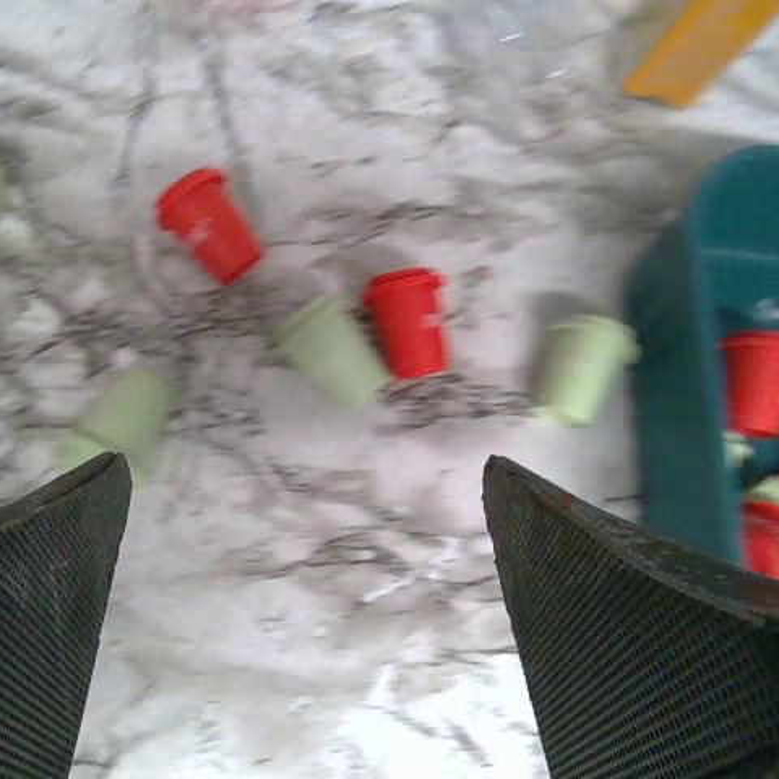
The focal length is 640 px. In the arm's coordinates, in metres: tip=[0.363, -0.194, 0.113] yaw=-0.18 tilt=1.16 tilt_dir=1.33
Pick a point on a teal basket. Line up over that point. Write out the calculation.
Teal basket: at (742, 263)
Where the gripper would land: (257, 513)
Gap right in the image ≈ 0.237 m
Gap up in the image ≈ 0.124 m
Image right, in the arm's axes = (cos(yaw), sin(yaw)) = (cos(-0.18), sin(-0.18)) = (0.984, -0.179)
Image up, in the arm's axes = (-sin(yaw), cos(yaw)) = (0.179, 0.984)
Move = gap right × image right + gap up × image up = 0.237 × (0.984, -0.179) + 0.124 × (0.179, 0.984) = (0.255, 0.080) m
New position = tip + move = (0.363, -0.194) + (0.255, 0.080) = (0.618, -0.114) m
Distance to move = √(0.255² + 0.080²) = 0.267 m
Lined up before moving (within 0.02 m)? 0.267 ≥ 0.02, so no
